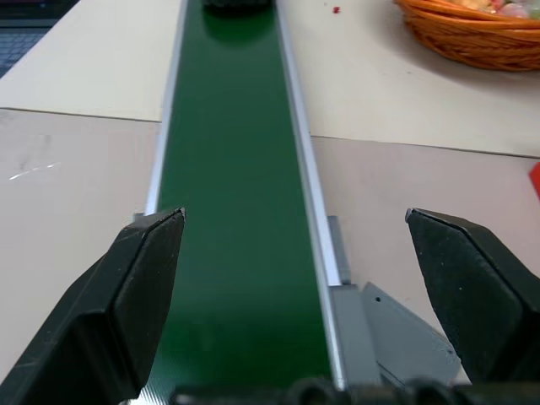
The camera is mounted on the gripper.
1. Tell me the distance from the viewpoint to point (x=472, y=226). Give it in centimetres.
7.9
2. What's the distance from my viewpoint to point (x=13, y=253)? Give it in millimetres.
225
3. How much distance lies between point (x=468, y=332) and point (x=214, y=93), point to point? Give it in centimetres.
19.9
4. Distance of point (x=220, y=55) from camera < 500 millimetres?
yes
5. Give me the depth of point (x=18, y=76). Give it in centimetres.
34.7
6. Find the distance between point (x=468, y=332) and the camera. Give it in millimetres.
73
